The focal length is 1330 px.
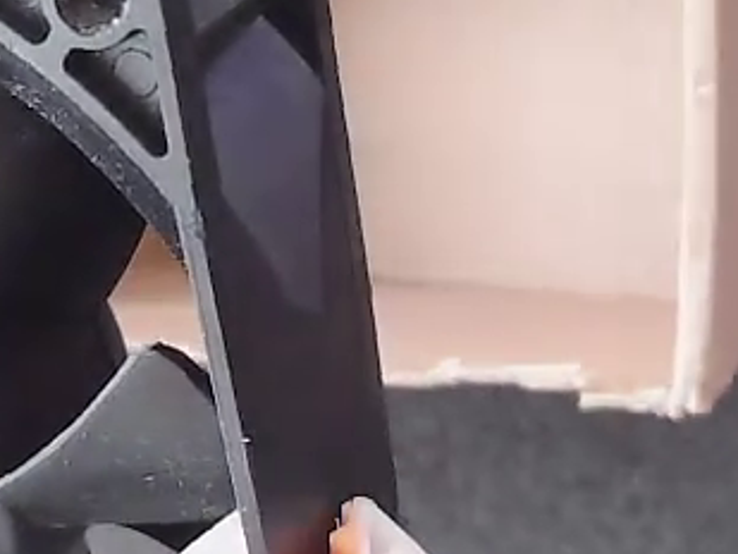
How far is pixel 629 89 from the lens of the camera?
30.8cm

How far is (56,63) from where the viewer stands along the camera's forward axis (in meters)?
0.120

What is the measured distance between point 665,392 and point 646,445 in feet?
0.322

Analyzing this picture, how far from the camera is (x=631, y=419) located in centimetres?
31.9

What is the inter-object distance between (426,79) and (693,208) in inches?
5.00

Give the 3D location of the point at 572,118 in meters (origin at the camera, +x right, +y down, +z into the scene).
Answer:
(0.049, -0.039, 0.315)

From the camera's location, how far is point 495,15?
32.0 cm

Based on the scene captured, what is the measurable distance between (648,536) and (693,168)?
0.444 ft

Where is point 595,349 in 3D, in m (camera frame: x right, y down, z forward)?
(0.045, 0.014, 0.255)

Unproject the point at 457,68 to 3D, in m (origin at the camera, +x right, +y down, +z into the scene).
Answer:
(0.022, -0.052, 0.326)

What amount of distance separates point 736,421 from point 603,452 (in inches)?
1.42

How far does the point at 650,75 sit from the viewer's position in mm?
305

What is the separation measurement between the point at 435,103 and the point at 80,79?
0.215 meters

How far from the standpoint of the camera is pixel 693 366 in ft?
0.721

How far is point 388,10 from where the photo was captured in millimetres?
332

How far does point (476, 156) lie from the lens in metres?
0.327

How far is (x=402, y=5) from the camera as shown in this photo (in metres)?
0.330

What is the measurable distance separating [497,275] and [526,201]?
20 mm
